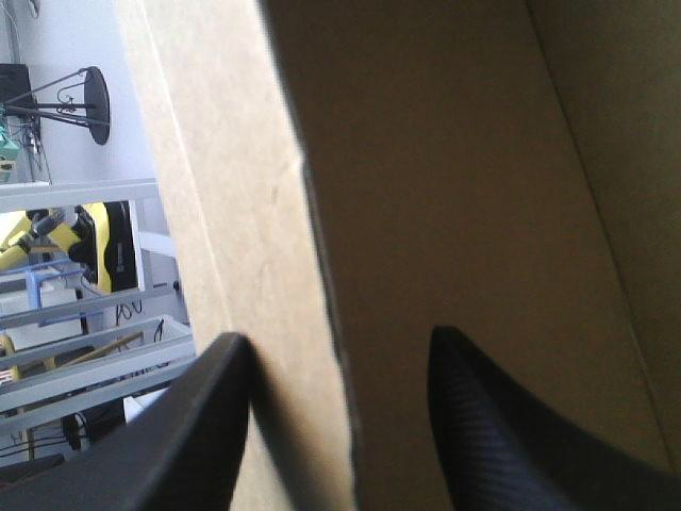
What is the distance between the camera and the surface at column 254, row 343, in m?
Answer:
0.116 m
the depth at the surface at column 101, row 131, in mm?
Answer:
3513 mm
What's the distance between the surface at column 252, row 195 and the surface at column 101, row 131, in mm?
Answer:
3790 mm
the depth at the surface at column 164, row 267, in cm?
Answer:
306.0 cm
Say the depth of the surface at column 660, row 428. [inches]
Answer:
7.9 in
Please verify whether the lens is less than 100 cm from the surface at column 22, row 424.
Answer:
no
